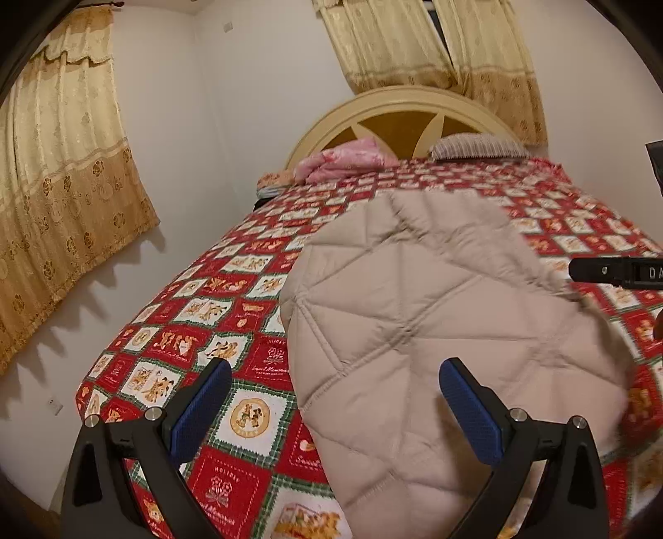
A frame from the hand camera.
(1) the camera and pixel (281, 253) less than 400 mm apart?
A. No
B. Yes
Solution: A. No
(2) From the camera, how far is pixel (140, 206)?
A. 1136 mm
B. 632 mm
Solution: A. 1136 mm
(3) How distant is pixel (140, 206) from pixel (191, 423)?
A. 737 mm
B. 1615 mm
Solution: B. 1615 mm
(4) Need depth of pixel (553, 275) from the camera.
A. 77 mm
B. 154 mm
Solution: B. 154 mm
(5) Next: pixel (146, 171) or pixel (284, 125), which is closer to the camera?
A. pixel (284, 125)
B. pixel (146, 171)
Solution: B. pixel (146, 171)
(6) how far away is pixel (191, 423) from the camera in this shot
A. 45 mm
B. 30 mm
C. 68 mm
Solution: C. 68 mm
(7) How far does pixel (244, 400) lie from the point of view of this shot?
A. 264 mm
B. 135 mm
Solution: A. 264 mm
